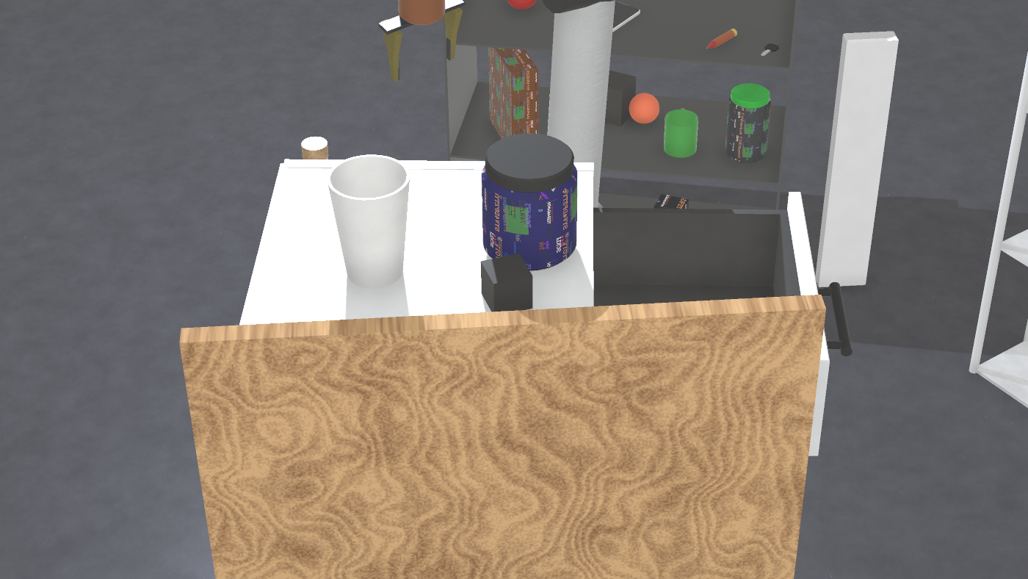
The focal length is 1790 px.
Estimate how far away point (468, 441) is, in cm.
157.0
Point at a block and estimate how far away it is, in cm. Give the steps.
Location: (507, 283)
Opposite edges: (481, 284), (531, 281)
Size in pixels = √((531 − 481)² + (284 − 281)²) = 50 px
True size ≈ 4.6 cm
Distance = focal length × true size / size in pixels = 1790 × 4.6 / 50 = 164.7 cm
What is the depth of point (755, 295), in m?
1.848
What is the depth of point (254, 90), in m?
4.605
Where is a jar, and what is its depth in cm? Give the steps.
Location: (530, 200)
Opposite edges: (529, 133), (529, 270)
Size in pixels = 270 − 133 = 137 px
True size ≈ 12.7 cm
Distance = focal length × true size / size in pixels = 1790 × 12.7 / 137 = 165.9 cm
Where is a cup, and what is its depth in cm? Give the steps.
Location: (371, 217)
Opposite edges: (368, 155), (368, 287)
Size in pixels = 287 − 155 = 132 px
True size ≈ 12.1 cm
Distance = focal length × true size / size in pixels = 1790 × 12.1 / 132 = 164.1 cm
